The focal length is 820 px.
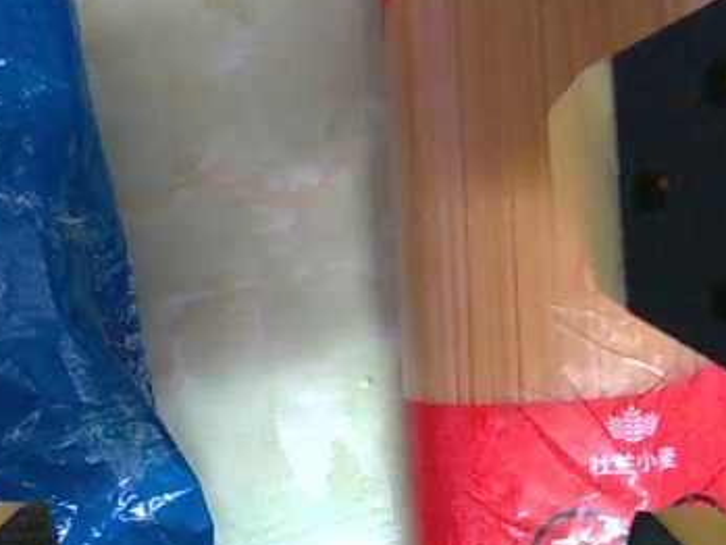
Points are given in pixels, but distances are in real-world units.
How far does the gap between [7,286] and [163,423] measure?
0.04 m

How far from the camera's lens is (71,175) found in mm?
138

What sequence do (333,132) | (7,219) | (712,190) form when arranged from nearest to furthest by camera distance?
1. (712,190)
2. (7,219)
3. (333,132)

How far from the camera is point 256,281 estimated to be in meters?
0.18

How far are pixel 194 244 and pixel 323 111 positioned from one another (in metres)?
0.04

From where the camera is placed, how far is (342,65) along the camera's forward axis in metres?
0.18

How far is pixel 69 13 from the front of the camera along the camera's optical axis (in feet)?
0.45

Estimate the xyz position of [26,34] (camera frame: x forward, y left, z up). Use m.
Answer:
(0.126, 0.053, 0.038)

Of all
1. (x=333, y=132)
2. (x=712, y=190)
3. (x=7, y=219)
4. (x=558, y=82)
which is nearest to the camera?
(x=712, y=190)

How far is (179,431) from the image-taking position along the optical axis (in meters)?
0.18

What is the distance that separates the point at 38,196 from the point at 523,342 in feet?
0.31

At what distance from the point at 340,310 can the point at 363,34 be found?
63 mm

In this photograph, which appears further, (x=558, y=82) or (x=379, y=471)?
(x=379, y=471)

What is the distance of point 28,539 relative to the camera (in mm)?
87

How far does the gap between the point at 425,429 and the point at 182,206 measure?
0.07 meters

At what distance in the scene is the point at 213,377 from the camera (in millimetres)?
178

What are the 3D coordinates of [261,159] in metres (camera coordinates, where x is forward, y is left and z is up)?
(0.180, 0.023, 0.025)

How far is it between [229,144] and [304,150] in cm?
1.7

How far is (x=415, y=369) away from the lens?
0.17 m

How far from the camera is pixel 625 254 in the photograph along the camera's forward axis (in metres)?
0.12

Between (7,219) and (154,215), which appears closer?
(7,219)

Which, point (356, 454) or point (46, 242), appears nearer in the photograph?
point (46, 242)

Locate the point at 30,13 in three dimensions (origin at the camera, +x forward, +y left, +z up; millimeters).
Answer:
(126, 53, 41)
